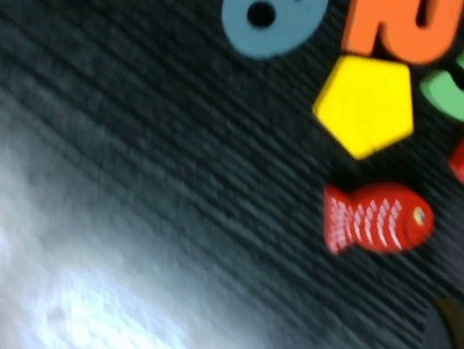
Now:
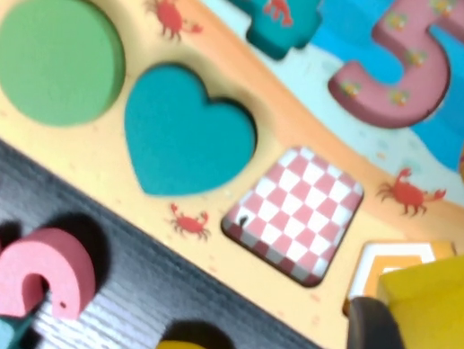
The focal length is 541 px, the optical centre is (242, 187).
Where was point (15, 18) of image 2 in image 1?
out of view
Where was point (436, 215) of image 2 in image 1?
out of view
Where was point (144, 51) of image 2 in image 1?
out of view
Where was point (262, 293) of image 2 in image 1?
out of view
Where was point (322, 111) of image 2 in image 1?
out of view
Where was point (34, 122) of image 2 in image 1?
out of view
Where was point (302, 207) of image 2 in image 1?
out of view
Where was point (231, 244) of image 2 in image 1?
out of view
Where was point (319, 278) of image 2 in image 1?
out of view
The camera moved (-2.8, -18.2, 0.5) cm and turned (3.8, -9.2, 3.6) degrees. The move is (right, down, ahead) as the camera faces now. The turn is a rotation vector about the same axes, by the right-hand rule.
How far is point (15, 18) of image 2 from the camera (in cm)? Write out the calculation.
In image 1: out of view, so can't triangulate
Depth ≈ 14.9 cm
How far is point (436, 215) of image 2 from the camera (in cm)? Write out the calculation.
In image 1: out of view, so can't triangulate
Depth ≈ 15.3 cm
